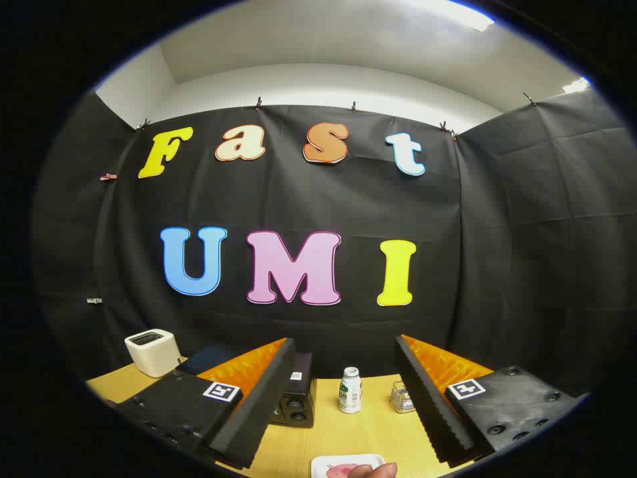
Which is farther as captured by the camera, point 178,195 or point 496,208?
point 178,195

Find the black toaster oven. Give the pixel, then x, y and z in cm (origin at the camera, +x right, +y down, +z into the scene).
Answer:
(296, 398), at (-6.3, 38.6, 34.2)

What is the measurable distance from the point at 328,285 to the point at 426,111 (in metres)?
1.409

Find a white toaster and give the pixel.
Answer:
[152, 352]

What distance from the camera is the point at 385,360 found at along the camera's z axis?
759 millimetres

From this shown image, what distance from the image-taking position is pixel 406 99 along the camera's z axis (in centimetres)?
111.0

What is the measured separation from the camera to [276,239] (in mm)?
841

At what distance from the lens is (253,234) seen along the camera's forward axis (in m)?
0.846

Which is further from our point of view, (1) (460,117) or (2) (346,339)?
(1) (460,117)

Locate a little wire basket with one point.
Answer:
(403, 397)

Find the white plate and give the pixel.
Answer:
(342, 463)

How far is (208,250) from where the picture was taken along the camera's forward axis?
2.708 feet

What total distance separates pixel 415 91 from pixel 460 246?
1.367 meters

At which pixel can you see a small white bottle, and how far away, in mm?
(350,390), 401 mm

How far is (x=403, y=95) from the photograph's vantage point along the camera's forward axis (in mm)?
1122

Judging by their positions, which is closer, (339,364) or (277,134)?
(339,364)

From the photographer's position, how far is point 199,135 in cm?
94.2

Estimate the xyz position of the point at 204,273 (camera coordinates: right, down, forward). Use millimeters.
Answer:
(-480, 157, 805)

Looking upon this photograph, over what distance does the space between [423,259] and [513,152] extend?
739 millimetres

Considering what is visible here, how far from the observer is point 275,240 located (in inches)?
33.11

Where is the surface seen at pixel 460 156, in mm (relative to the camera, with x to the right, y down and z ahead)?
(790, -562, 966)

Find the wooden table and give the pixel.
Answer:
(348, 431)

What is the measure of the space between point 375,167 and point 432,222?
0.393 meters
